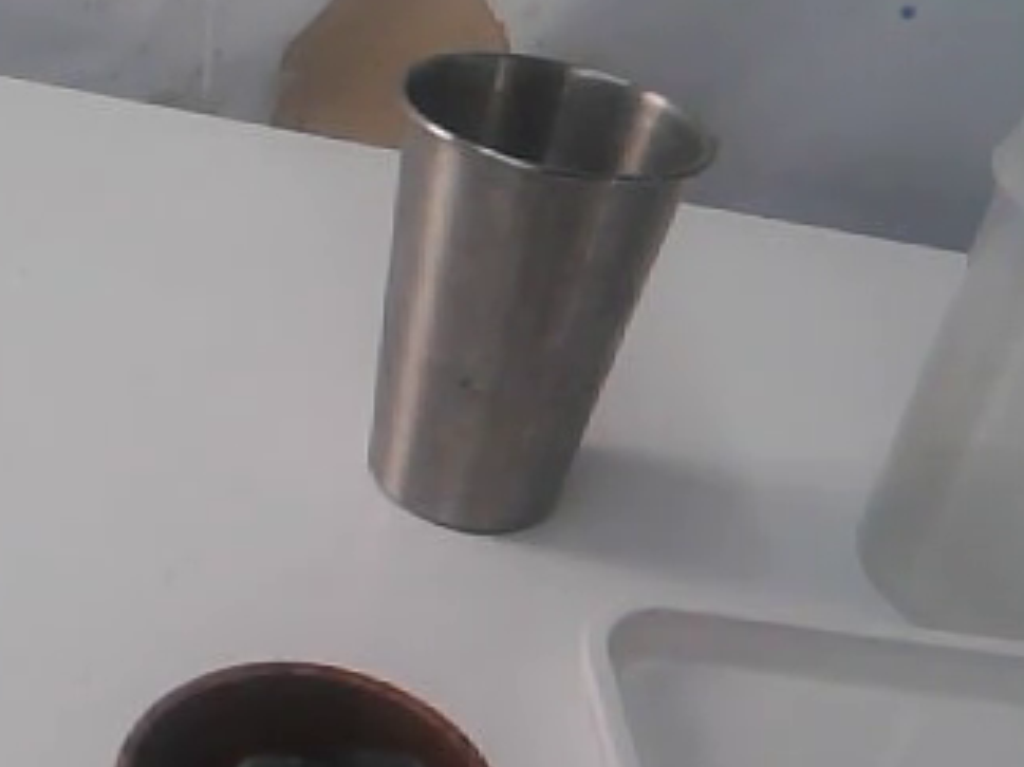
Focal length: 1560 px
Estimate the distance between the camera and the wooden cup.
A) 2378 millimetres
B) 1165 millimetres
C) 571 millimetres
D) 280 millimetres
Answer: D)
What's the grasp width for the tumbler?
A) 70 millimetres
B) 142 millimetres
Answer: A)
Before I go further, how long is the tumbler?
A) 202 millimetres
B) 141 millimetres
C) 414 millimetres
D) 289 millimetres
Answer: B)
